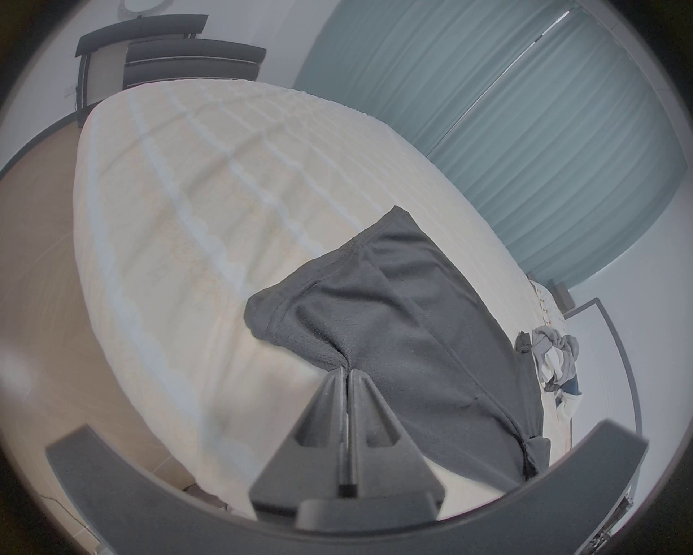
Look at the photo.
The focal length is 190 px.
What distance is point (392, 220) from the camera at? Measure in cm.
I'd say 25.2 centimeters.
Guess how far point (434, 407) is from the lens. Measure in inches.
5.4 inches from the camera.
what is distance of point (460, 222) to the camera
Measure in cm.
Depth: 52.6 centimeters.
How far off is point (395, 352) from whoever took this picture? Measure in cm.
Roughly 14.4 centimeters.
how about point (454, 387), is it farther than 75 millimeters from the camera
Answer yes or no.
Yes.
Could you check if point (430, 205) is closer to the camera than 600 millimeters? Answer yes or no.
Yes.
